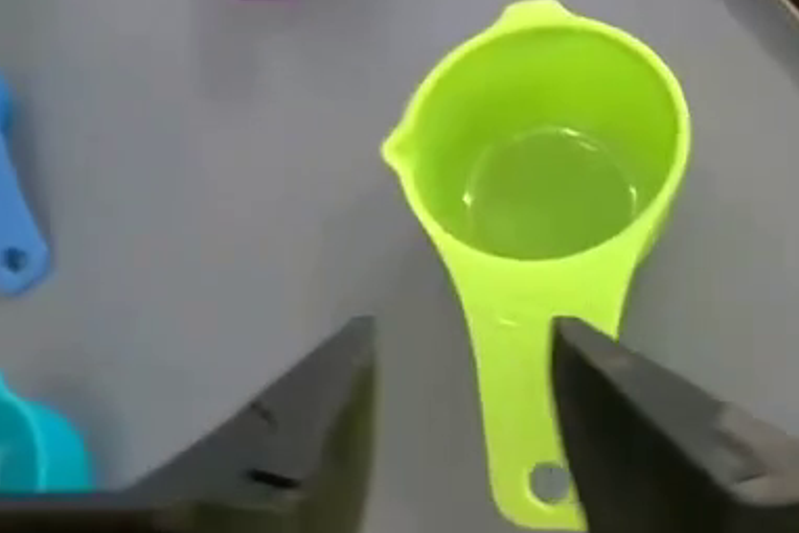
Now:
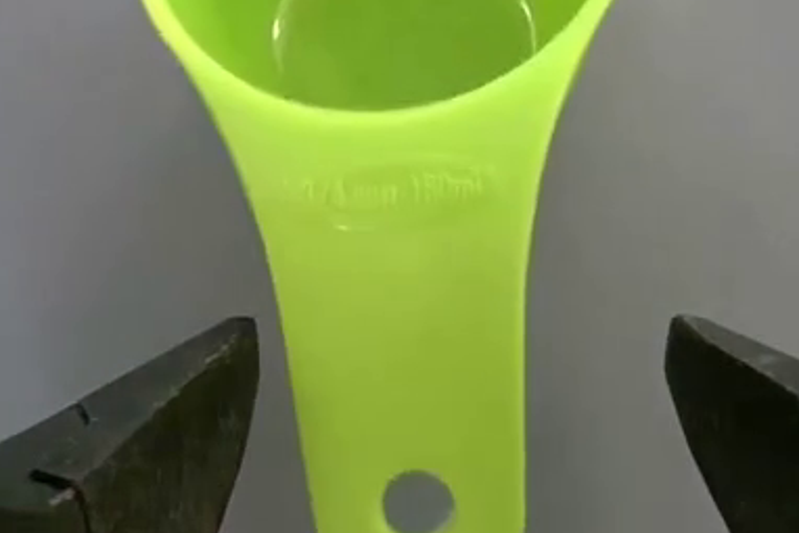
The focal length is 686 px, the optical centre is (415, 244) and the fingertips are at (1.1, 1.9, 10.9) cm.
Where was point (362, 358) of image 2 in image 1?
[521, 397]
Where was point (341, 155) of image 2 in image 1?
[513, 285]
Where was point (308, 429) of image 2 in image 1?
[492, 433]
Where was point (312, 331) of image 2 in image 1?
[493, 378]
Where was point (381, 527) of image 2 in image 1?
[528, 494]
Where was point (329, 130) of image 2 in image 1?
[507, 271]
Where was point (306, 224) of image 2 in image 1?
[491, 322]
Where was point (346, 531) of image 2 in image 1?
[509, 495]
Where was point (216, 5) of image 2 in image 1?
[439, 185]
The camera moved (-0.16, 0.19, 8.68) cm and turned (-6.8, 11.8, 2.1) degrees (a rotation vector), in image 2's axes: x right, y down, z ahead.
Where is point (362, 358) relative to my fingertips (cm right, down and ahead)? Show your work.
Match in image 1: (521, 397)
Lens distortion: small
With the camera's turn undone = (521, 397) rotated by (6.8, -11.8, -2.1) degrees = (382, 311)
Shift in y = 311 − 358 = -47 px
Pixels from centre = 311 − 244 = 67 px
Depth = (focal length × move down − pixels from centre × move ahead) / shift = (686 × 0.19 − 67 × 8.68) / (-47) = (130.34 − 581.56) / (-47) = -451.22 / (-47) = 9.6 cm
Right of the camera = (x − centre x) × depth / focal length = (362 − 415) × 9.6 / 686 = -0.7 cm
Down from the camera = (y − centre y) × depth / focal length = (358 − 244) × 9.6 / 686 = 1.6 cm
From the fingertips = (right, down, depth) − fingertips = (-0.7, 1.6, 9.6) − (1.1, 1.9, 10.9) = (-1.8, -0.3, -1.3) cm
Would closing now pinch that exact spot? yes
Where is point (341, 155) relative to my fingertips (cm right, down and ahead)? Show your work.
Match in image 1: (513, 285)
Lens distortion: small
With the camera's turn undone = (513, 285) rotated by (6.8, -11.8, -2.1) degrees = (371, 202)
Shift in y = 202 − 155 = 47 px
Pixels from centre = 202 − 244 = -42 px
Depth = (focal length × move down − pixels from centre × move ahead) / shift = (686 × 0.19 − (-42) × 8.68) / 47 = (130.34 − (-364.56)) / 47 = 494.9 / 47 = 10.5 cm
Right of the camera = (x − centre x) × depth / focal length = (341 − 415) × 10.5 / 686 = -1.1 cm
Down from the camera = (y − centre y) × depth / focal length = (155 − 244) × 10.5 / 686 = -1.4 cm
From the fingertips = (right, down, depth) − fingertips = (-1.1, -1.4, 10.5) − (1.1, 1.9, 10.9) = (-2.2, -3.3, -0.4) cm
Would closing now pinch that exact spot? no
